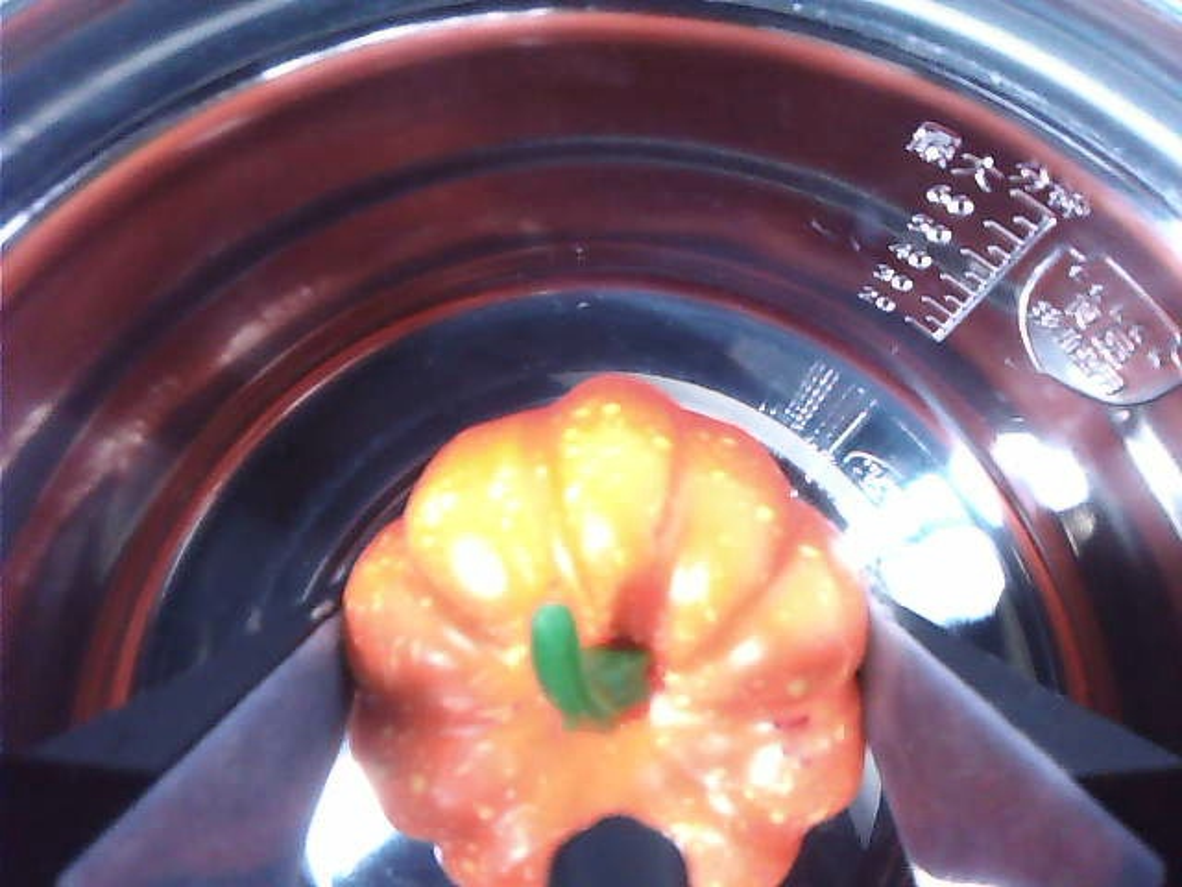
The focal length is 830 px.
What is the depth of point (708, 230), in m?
0.163
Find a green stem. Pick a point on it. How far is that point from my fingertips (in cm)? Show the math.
Where the fingertips would meet: pixel (604, 601), depth ≈ 13.4 cm
Green stem: pixel (593, 684), depth ≈ 10.9 cm
Ahead = object depth - fingertip depth = 10.9 - 13.4 = -2.5 cm
Right of the fingertips ≈ -0.1 cm
Down from the fingertips ≈ 0.6 cm
Straight-line distance = sqrt(ahead^2 + right^2 + down^2) = sqrt((-2.5)^2 + (-0.1)^2 + 0.6^2) = 2.6 cm
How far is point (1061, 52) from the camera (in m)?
0.114
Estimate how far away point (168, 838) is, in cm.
8.7
